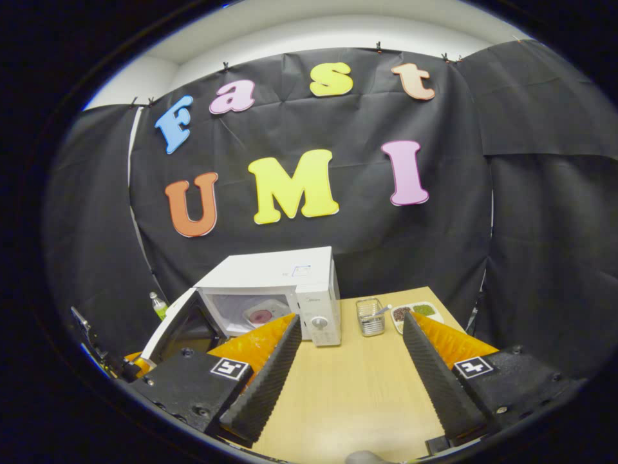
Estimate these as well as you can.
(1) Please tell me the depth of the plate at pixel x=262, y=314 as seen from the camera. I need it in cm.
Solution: 64.2 centimeters
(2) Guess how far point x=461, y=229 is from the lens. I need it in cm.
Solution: 72.9 centimeters
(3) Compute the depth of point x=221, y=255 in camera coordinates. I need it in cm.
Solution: 83.9 centimeters
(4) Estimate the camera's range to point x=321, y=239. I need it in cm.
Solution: 83.7 centimeters
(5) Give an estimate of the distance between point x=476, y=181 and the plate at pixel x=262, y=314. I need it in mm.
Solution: 1059 millimeters
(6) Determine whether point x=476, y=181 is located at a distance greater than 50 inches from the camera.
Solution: Nope
